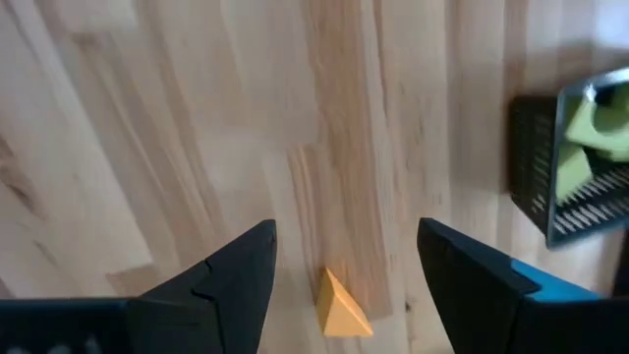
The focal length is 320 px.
**Question:** How far forward is the small orange block at [343, 307], measured from the fingertips along where the gripper points?
**Answer:** 0.088 m.

**Question:** How far ahead of the fingertips, in the direction they point, is the black bin at [534, 152]?
**Answer:** 0.112 m.

**Question:** Would the tool's pointing direction hit within 0.05 m of the small orange block at [343, 307]?
**Answer:** No.

**Question:** The black bin at [534, 152], relative to the gripper: left side or right side?
**Answer:** Right.

